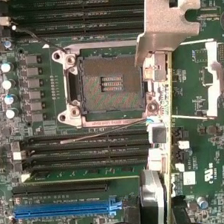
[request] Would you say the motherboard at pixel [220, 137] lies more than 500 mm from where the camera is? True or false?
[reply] False
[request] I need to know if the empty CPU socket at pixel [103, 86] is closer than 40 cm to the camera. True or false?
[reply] True
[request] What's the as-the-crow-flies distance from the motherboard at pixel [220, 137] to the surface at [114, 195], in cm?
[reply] Straight line: 11.6 cm.
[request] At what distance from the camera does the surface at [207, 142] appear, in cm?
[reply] Estimated at 26.9 cm.
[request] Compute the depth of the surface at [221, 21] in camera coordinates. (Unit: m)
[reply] Somewhere near 0.255 m.
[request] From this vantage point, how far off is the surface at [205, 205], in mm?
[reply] About 273 mm.
